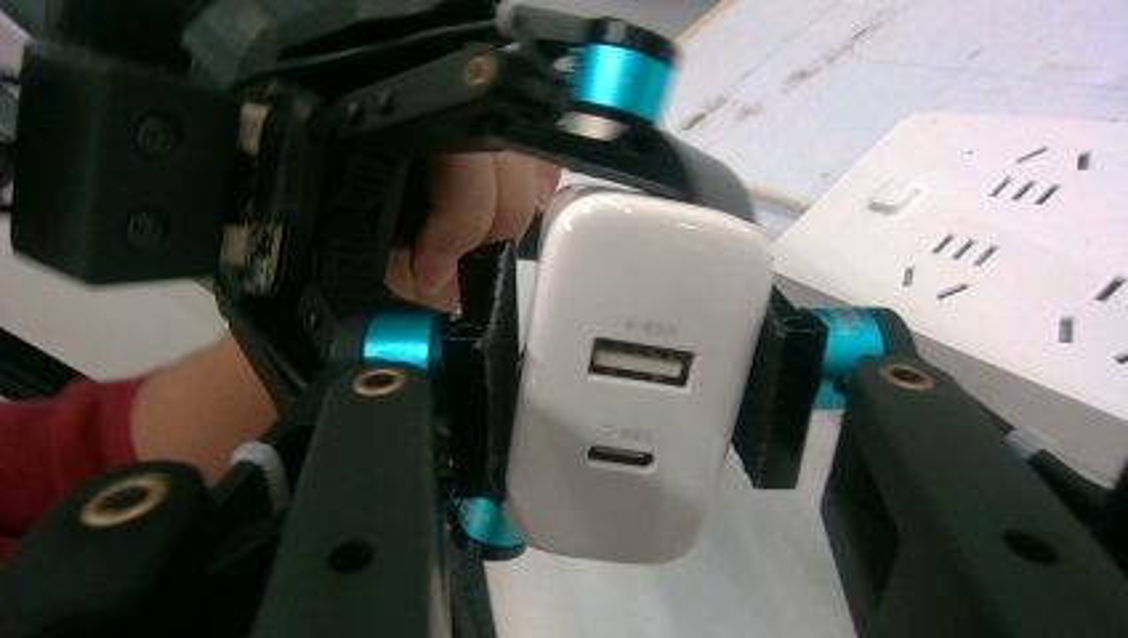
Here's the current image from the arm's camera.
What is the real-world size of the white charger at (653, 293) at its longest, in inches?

About 2.4 inches, I think.

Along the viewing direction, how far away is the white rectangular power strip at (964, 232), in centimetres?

Somewhere near 16.7 centimetres.

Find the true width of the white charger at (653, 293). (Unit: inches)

Maybe 1.4 inches.

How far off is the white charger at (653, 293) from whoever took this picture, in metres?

Maybe 0.095 metres.

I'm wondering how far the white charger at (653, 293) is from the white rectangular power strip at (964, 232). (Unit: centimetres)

The distance is about 12.6 centimetres.

